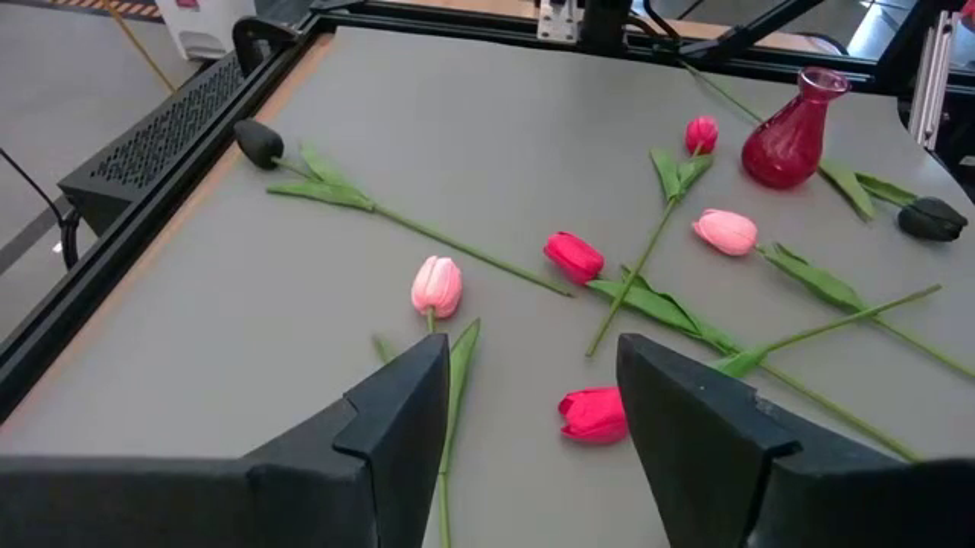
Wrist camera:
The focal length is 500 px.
(1) The pink artificial tulip at (x=725, y=229), left of the hand or right of it?
Solution: right
(2) How far do I shift left or right to line up with the green stem at (x=381, y=210) in centimeters? No need to be exact.
Solution: left 10
